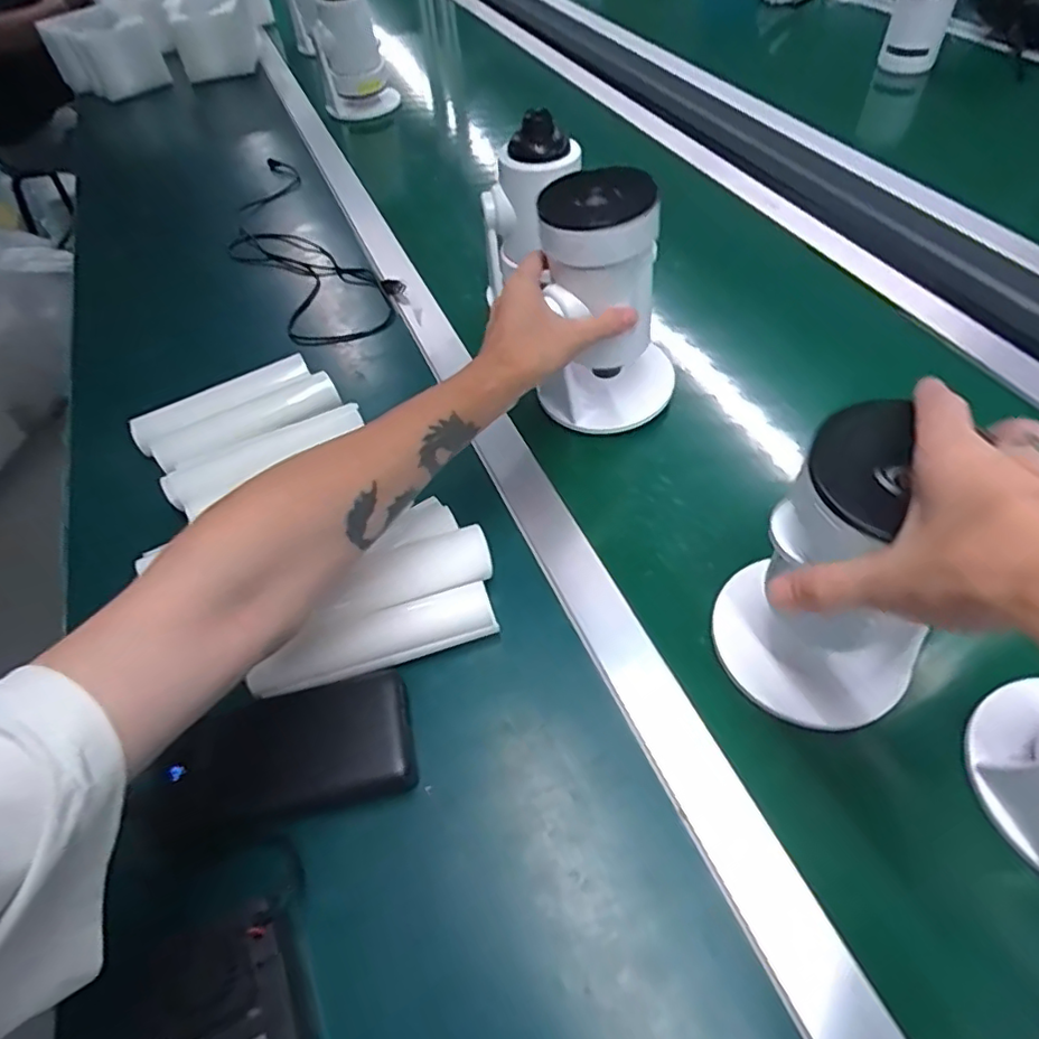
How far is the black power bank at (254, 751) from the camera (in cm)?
39.4
